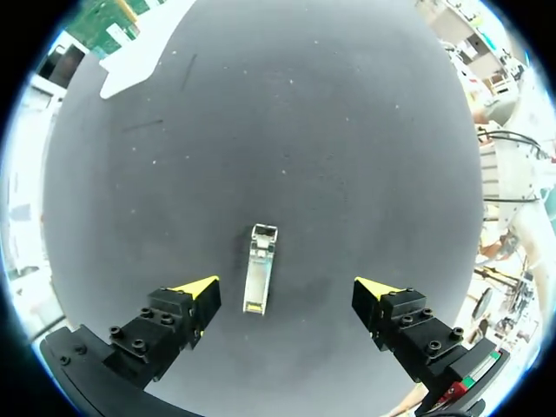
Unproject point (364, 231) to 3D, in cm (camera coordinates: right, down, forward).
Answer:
(5.0, 1.2, 11.0)

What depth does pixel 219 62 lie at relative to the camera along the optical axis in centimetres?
9.9

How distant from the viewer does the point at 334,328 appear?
11.5cm

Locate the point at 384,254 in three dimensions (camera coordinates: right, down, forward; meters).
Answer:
(0.068, 0.029, 0.112)

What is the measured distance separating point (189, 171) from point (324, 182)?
3.32 inches

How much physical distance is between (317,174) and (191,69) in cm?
13.2

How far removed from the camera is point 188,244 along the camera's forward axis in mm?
105

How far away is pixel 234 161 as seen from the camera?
10.4 centimetres

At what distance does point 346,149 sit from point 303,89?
5.1cm

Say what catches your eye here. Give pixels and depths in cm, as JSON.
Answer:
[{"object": "small silver rectangular optical module", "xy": [259, 278], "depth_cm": 10.5}]

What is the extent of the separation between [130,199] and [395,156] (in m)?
0.197

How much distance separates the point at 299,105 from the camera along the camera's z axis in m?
0.104

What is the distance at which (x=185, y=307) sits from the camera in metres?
0.064

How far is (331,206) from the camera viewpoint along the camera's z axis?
0.108m

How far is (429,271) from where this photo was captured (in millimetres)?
117
